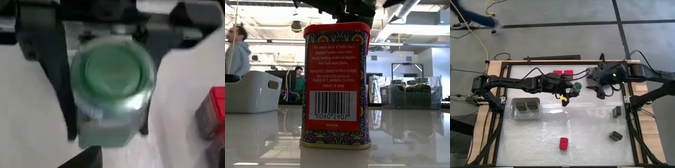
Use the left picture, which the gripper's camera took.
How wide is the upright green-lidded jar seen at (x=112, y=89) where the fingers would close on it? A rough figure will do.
Probably around 4 centimetres.
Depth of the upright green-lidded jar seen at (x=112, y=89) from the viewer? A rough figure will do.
It's about 13 centimetres away.
